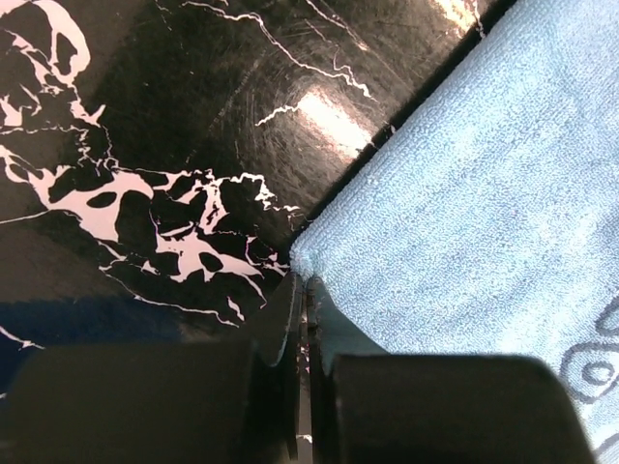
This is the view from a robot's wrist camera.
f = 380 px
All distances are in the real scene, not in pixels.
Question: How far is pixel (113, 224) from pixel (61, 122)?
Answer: About 3.6 cm.

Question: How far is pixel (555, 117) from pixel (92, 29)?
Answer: About 16.3 cm.

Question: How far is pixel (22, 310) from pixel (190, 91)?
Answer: About 10.0 cm.

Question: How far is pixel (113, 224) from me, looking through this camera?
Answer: About 13.2 cm.

